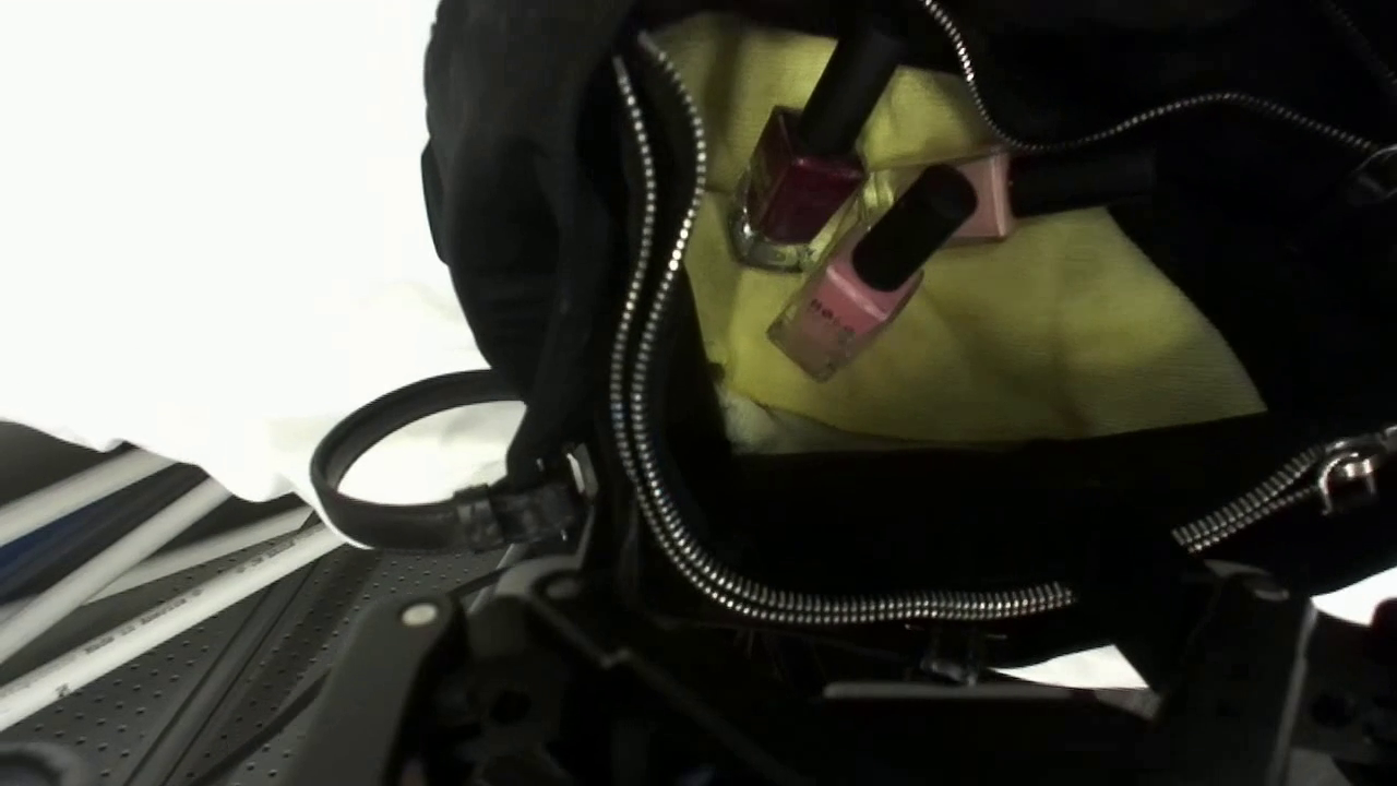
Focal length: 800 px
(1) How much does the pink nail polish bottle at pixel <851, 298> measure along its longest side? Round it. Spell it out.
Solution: eight centimetres
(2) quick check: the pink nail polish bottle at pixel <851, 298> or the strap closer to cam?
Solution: the strap
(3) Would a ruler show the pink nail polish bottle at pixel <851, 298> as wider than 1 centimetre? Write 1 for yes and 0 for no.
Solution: 1
